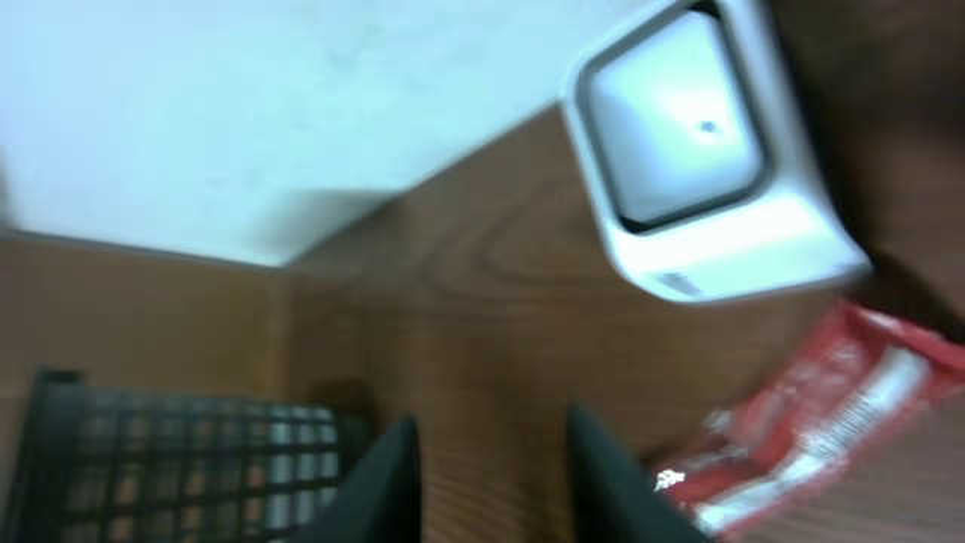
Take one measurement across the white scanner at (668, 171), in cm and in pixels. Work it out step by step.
Real size ≈ 8.6 cm
Edges: (593, 203), (799, 118)
Size in pixels = √((799 − 593)² + (203 − 118)²) = 223 px
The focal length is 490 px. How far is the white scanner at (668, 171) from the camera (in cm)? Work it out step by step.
Depth = focal length × real size / size in pixels = 490 × 8.6 / 223 = 18.9 cm
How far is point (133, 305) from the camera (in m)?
0.72
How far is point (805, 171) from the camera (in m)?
0.17
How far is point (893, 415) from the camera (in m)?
0.19
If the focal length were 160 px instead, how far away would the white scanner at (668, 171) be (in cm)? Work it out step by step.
Depth = focal length × real size / size in pixels = 160 × 8.6 / 223 = 6.2 cm
